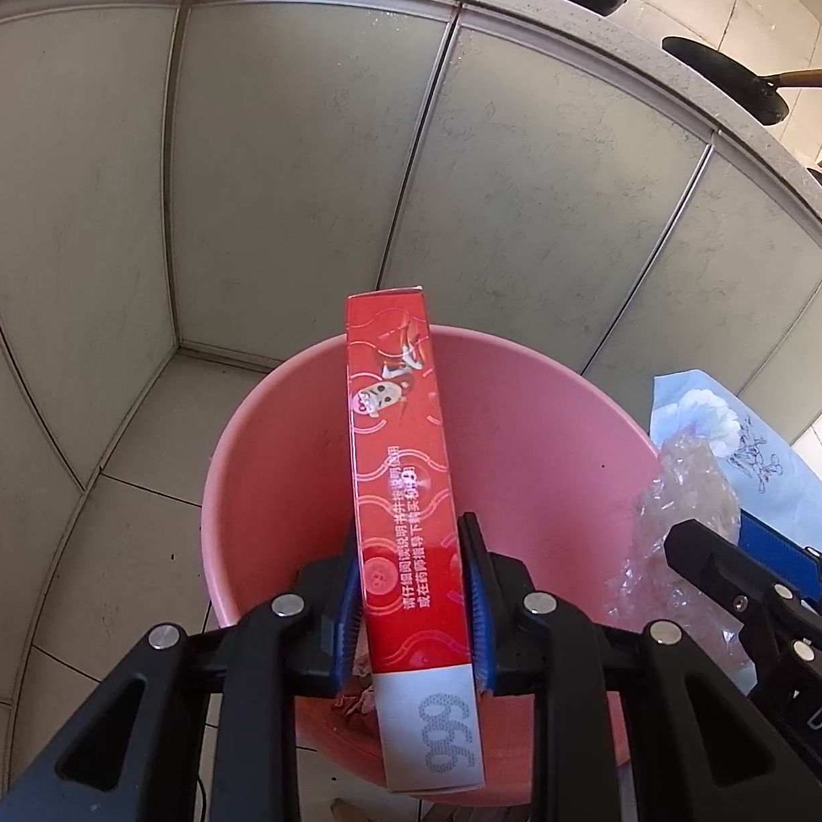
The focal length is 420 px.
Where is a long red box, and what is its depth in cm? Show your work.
Position in the image: (402, 477)
Edges: (357, 548), (457, 536)
Span in pixels = √((457 - 357)² + (548 - 536)²) = 101 px
Actual span ≈ 2.3 cm
Depth = focal length · actual span / span in pixels = 420 · 2.3 / 101 = 9.6 cm
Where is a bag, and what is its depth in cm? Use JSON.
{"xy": [681, 503], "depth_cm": 13.1}
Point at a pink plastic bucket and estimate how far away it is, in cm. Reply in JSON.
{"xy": [550, 423], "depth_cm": 24.4}
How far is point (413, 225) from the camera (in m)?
0.557
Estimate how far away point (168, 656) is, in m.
0.057
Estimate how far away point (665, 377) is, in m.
0.316
